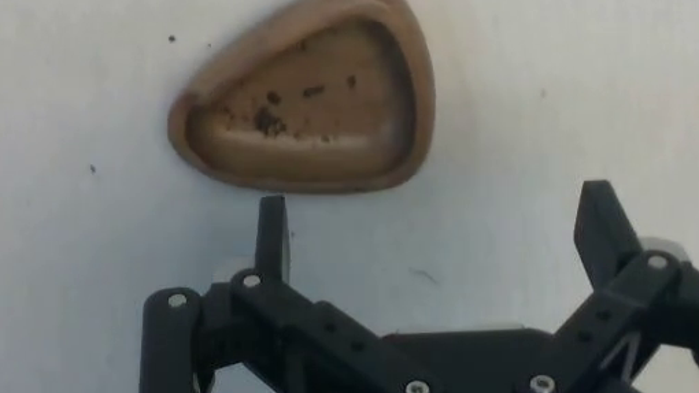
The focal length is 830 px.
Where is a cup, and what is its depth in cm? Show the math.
Location: (309, 106)
Edges: (185, 86), (433, 86)
Span in pixels = 433 - 185 = 248 px
Real span ≈ 8.9 cm
Distance from the camera = focal length · real span / span in pixels = 830 · 8.9 / 248 = 29.8 cm
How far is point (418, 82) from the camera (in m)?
0.300
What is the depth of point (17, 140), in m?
0.314
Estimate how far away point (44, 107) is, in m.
0.307
